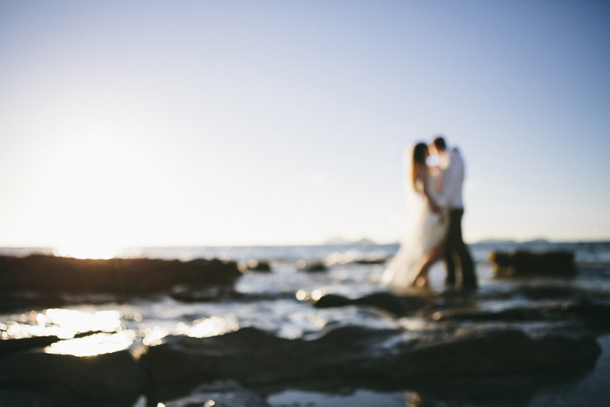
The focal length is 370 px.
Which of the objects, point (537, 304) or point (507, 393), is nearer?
point (507, 393)

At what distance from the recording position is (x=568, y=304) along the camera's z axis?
3.09 m

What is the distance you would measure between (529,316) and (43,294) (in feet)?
20.1

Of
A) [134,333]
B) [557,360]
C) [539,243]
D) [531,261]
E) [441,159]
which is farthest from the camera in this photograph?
[539,243]

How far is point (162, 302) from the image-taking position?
475cm

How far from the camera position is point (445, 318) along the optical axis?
2926 millimetres

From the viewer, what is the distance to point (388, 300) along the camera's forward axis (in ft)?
12.6

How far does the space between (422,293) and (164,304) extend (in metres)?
3.24

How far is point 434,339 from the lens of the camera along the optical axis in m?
1.95

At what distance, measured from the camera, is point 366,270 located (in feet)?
43.3

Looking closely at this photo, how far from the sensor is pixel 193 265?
826 centimetres

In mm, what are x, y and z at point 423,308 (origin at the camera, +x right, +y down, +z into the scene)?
(1141, 1011, 3510)

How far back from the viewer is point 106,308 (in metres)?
4.09

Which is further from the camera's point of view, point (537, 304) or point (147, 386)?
point (537, 304)

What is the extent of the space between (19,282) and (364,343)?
6.44m

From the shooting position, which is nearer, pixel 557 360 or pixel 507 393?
pixel 507 393

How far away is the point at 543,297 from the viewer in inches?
158

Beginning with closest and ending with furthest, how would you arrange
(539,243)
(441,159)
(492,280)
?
(441,159) < (492,280) < (539,243)

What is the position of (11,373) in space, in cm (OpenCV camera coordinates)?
(-120, 69, 150)

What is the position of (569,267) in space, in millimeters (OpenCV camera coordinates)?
(7144, 1730, 9883)

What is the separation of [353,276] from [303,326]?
7513 millimetres

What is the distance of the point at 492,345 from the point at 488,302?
205 centimetres

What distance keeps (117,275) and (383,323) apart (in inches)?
223
